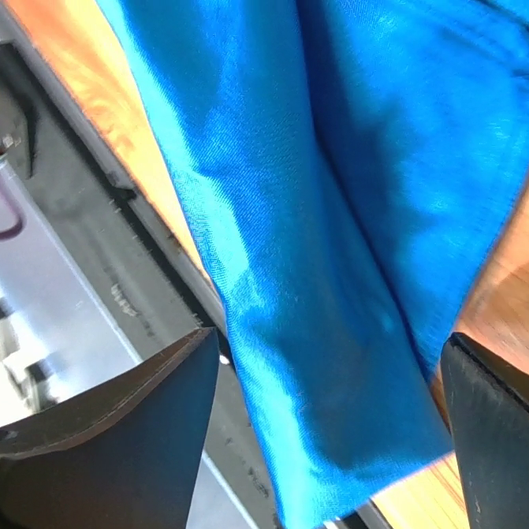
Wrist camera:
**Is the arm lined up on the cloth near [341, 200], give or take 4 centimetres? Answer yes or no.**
Yes

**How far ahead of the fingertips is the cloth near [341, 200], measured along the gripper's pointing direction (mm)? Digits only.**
41

